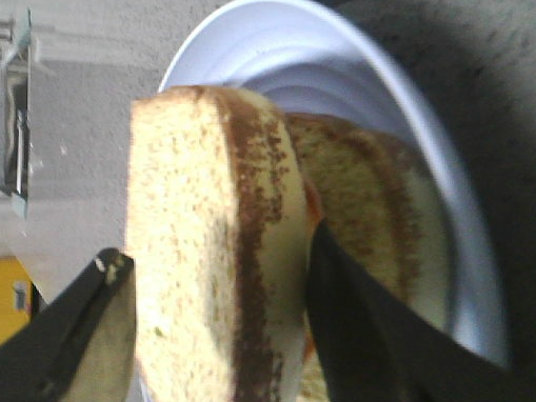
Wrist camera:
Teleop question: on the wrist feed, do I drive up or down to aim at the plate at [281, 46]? That's a move up.
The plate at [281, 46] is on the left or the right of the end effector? For the plate at [281, 46], it's right.
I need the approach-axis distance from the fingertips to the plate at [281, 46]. I'd say 10.3 centimetres.
